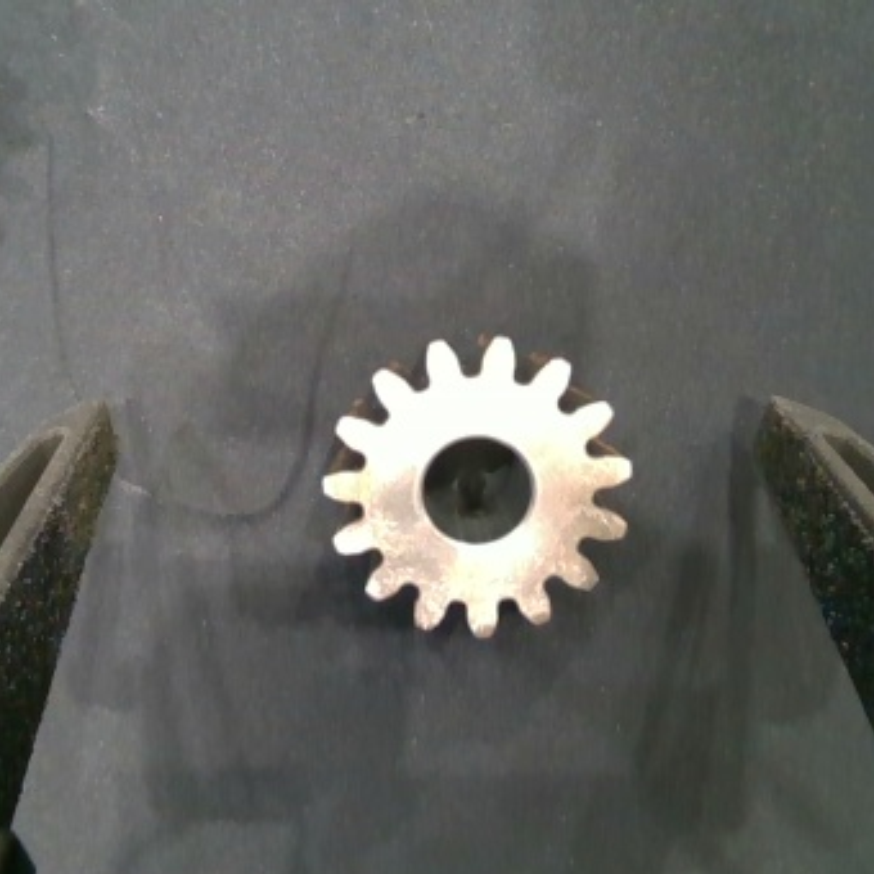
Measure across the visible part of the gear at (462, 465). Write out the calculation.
True size ≈ 3.5 cm
Opposite edges: (393, 374), (547, 576)
Size in pixels = √((547 − 393)² + (576 − 374)²) = 254 px
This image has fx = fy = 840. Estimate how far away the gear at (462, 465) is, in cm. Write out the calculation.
Distance = focal length × true size ÷ size in pixels = 840 × 3.5 ÷ 254 = 11.6 cm
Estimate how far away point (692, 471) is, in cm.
13.6
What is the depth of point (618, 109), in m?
0.13
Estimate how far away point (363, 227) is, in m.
0.13
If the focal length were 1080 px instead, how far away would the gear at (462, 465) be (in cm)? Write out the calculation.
Distance = focal length × true size ÷ size in pixels = 1080 × 3.5 ÷ 254 = 14.9 cm
